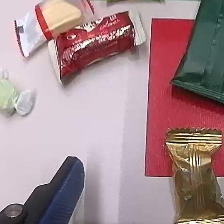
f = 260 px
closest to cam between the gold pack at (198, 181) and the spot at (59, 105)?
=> the gold pack at (198, 181)
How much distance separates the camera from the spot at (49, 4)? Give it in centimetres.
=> approx. 17.5 centimetres
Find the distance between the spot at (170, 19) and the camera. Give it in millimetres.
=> approx. 165 millimetres
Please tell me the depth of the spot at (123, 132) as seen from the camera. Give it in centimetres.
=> approx. 14.5 centimetres
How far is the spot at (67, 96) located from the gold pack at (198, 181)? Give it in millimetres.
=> approx. 92 millimetres
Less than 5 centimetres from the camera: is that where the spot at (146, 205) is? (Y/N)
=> N
